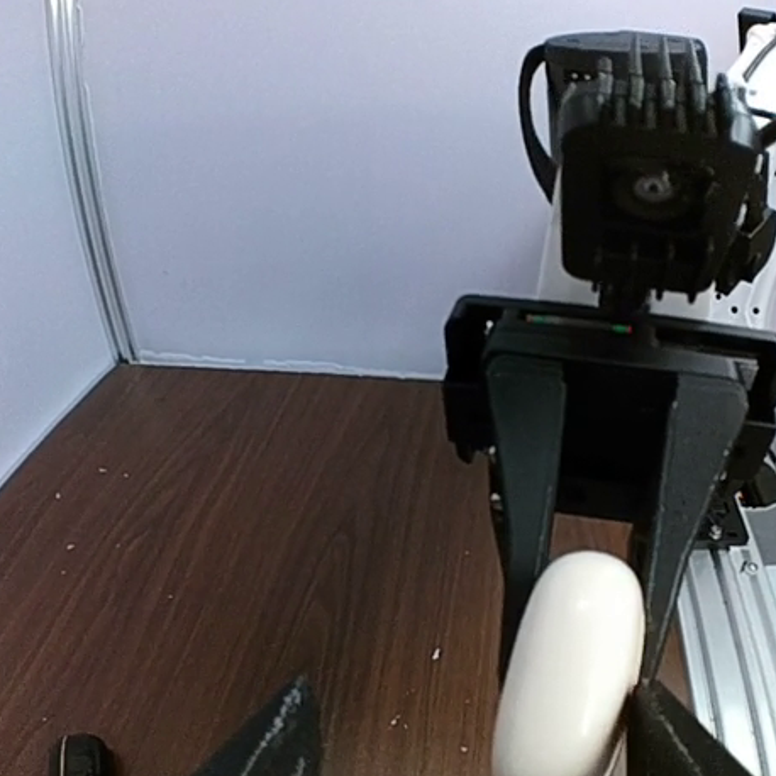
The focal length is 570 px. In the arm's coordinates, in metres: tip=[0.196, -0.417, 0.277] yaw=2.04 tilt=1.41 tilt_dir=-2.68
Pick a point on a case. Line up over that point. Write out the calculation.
Case: at (575, 671)
Where the gripper would land: below the picture
Gap right in the picture ≈ 0.017 m
Gap up in the picture ≈ 0.003 m
Picture right, in the arm's axes = (cos(yaw), sin(yaw)) = (cos(2.04), sin(2.04)) = (-0.452, 0.892)
Picture up, in the arm's axes = (-sin(yaw), cos(yaw)) = (-0.892, -0.452)
Move = gap right × picture right + gap up × picture up = 0.017 × (-0.452, 0.892) + 0.003 × (-0.892, -0.452) = (-0.010, 0.014) m
New position = tip + move = (0.196, -0.417) + (-0.010, 0.014) = (0.186, -0.403) m
Distance to move = √((-0.010)² + 0.014²) = 0.017 m
Lined up before moving (within 0.02 m)? 0.017 < 0.02, so yes
